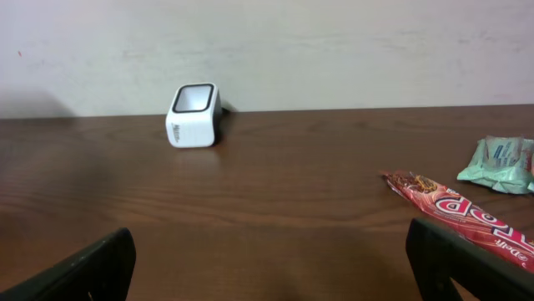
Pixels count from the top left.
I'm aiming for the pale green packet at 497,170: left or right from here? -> right
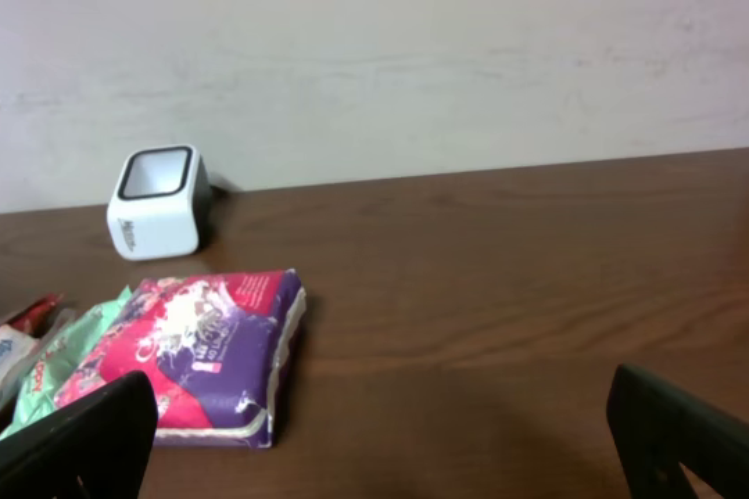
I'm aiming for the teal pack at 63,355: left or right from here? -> left
